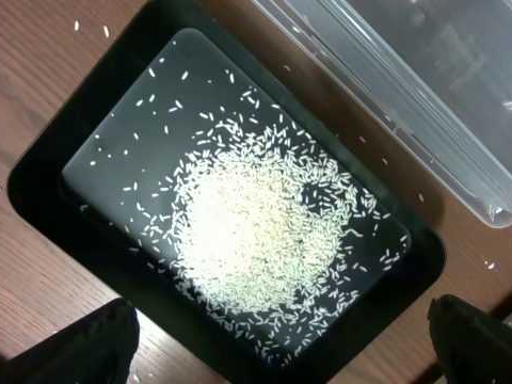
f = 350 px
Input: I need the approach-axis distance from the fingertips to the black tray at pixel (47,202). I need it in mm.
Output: About 160 mm
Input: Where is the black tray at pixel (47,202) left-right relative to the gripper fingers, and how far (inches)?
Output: Left: 7.0 in
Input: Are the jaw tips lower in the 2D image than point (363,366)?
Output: No
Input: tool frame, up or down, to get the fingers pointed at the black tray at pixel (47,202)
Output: Down
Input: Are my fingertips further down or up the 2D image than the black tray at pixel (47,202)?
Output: Down
